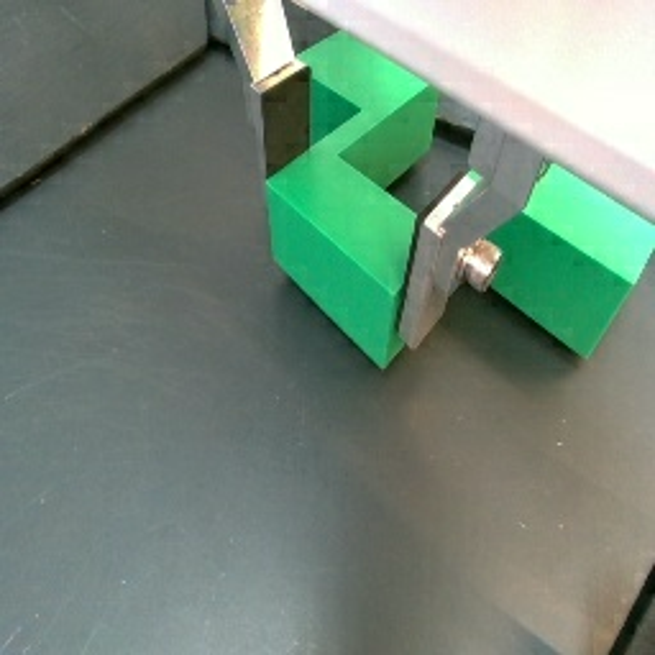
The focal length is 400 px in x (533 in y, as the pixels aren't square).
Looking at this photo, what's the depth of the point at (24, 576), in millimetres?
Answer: Its depth is about 116 mm.
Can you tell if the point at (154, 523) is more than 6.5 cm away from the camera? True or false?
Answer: True.
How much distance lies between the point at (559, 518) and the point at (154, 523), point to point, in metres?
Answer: Estimated: 0.125 m.
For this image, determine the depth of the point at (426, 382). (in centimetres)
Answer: About 14.8 cm from the camera.
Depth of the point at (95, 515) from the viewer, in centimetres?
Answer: It's about 12.5 cm away.
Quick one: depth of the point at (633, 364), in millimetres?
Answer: 151 mm from the camera.
